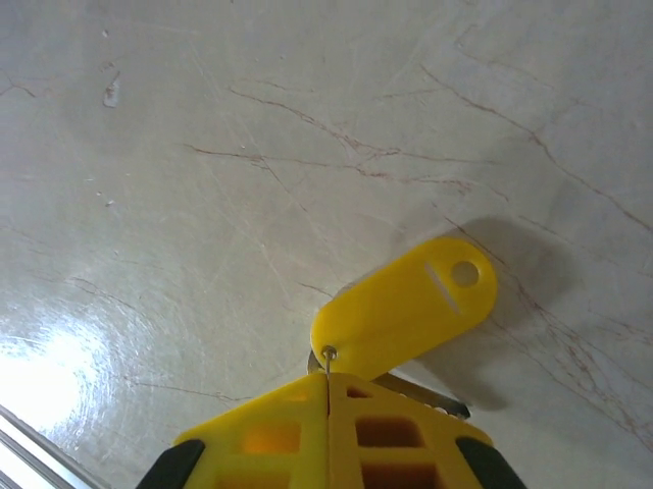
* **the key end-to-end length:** 48 millimeters
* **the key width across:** 22 millimeters
